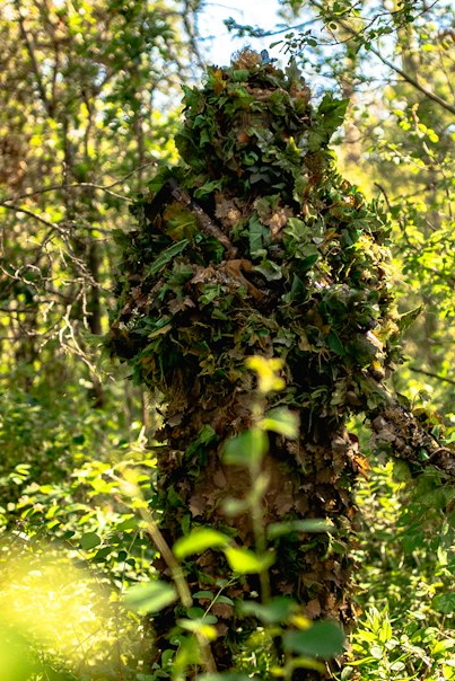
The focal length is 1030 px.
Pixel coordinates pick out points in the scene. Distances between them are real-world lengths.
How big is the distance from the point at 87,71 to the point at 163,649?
18.7ft

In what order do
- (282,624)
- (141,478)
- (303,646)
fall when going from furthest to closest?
1. (141,478)
2. (282,624)
3. (303,646)

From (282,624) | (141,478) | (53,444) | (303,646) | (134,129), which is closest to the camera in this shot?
(303,646)

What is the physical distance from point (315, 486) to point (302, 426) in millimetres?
210

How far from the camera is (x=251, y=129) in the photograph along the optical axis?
11.6 ft

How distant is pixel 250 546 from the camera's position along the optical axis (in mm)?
3405

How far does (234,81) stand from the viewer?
360 centimetres

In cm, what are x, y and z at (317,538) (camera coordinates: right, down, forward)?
(29, 63, 332)

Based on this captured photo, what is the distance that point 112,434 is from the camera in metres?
6.80

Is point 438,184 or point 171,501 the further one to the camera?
point 438,184

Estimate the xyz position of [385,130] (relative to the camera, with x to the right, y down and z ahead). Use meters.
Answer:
(0.99, -1.32, 6.37)

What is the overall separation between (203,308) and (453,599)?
118 centimetres

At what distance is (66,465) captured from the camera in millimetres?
6410

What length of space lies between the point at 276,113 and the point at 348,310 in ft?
2.50

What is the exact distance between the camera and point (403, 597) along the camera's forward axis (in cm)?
437

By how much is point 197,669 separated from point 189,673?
0.32ft

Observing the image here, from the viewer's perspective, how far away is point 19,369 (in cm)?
827

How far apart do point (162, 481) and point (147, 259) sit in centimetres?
78

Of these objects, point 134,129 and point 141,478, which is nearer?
point 141,478

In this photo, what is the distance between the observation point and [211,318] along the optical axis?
132 inches

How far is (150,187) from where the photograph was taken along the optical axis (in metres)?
3.69

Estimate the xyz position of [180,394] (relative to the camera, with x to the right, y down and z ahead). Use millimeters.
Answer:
(-159, 178, 3498)

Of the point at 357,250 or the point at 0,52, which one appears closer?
the point at 357,250
